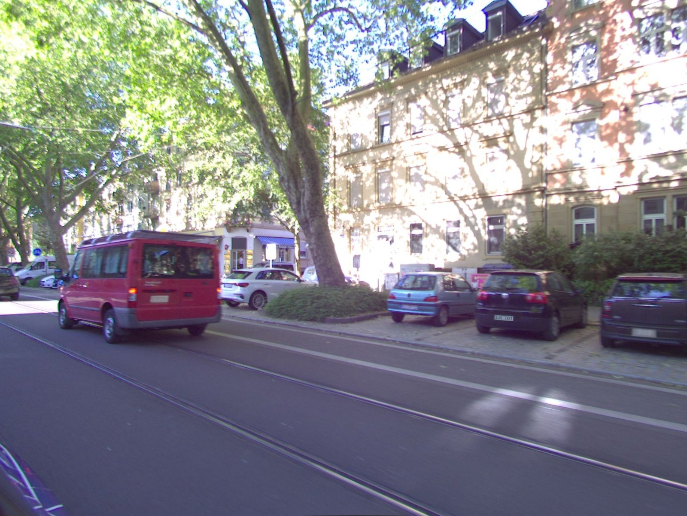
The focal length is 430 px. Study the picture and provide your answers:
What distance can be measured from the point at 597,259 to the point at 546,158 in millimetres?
6694

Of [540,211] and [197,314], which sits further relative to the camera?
[540,211]

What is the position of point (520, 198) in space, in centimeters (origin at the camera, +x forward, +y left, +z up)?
(2038, -854, 282)

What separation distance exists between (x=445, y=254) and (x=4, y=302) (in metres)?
20.7

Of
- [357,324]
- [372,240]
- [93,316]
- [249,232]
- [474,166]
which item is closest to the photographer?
[93,316]

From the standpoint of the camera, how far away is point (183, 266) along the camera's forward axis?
9.44 meters

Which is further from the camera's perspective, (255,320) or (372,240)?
(372,240)

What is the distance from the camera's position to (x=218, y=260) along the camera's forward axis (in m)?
8.61

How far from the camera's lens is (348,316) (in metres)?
11.9

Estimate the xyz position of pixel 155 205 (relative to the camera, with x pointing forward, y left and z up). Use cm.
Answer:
(4955, 2133, 580)

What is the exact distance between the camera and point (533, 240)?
16.9 m

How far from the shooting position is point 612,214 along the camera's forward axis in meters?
17.6

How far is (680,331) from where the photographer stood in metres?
6.94

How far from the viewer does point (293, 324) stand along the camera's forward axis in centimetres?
1183

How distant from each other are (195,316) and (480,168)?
1780cm

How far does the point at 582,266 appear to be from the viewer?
18.2 meters

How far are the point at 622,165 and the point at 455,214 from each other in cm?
795

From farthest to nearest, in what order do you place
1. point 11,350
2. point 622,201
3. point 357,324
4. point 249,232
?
point 249,232
point 622,201
point 357,324
point 11,350

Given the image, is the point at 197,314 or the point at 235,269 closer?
the point at 197,314

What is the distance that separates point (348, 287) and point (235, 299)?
5.32m

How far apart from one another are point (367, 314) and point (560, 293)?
532 cm

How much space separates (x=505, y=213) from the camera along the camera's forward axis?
20.8 m

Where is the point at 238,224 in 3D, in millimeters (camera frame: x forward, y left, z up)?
(38125, 9262, 2901)
